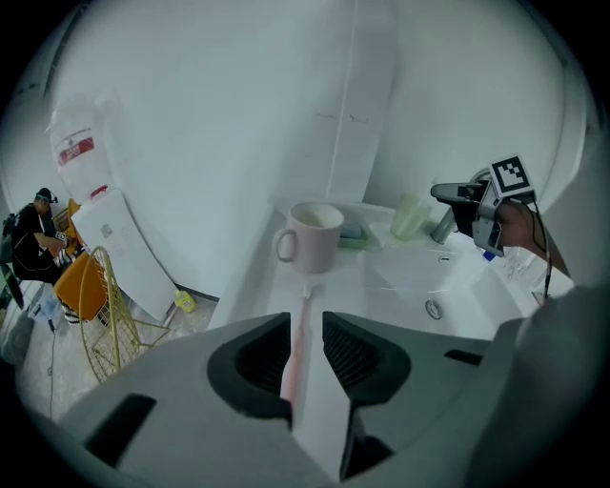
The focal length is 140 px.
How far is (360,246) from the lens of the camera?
302mm

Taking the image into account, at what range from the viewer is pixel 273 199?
13.57 inches

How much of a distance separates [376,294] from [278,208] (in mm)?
338

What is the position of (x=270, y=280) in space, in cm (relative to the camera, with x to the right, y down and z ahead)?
(-5.3, 5.8, 21.2)

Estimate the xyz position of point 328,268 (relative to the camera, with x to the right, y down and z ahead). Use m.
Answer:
(0.040, 0.044, 0.243)

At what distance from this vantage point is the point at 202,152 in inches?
12.35

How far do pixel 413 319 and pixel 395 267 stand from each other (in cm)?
15.5

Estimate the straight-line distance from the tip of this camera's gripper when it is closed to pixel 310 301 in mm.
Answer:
92

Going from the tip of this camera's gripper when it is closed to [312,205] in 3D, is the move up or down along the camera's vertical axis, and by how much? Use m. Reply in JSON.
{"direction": "up", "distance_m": 0.117}

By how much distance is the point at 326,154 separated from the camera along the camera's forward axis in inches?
11.86

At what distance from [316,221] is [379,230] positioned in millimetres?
198

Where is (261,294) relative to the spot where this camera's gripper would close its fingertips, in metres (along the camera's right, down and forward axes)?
(-0.069, 0.019, 0.083)

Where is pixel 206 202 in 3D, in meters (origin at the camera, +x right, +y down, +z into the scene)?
(-0.325, -0.134, 0.412)

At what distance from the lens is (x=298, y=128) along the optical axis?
10.65 inches

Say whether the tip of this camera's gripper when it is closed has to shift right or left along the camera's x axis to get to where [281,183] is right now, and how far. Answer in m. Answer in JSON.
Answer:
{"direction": "left", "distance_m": 0.068}

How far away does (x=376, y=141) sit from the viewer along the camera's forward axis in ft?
0.87

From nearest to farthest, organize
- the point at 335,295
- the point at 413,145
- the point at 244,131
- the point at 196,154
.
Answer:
the point at 335,295, the point at 244,131, the point at 196,154, the point at 413,145

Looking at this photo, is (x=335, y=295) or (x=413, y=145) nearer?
(x=335, y=295)

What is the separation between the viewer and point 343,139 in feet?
0.90

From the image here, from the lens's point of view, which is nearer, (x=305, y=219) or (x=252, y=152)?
(x=305, y=219)

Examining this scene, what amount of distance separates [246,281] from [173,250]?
0.73 m

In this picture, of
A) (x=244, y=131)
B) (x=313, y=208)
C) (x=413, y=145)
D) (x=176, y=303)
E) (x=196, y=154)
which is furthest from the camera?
(x=176, y=303)

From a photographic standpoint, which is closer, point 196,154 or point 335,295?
point 335,295

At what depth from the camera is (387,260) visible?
0.32m

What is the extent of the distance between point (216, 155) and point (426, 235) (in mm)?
640

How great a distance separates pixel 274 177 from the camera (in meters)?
0.35

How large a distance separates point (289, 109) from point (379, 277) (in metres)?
0.46
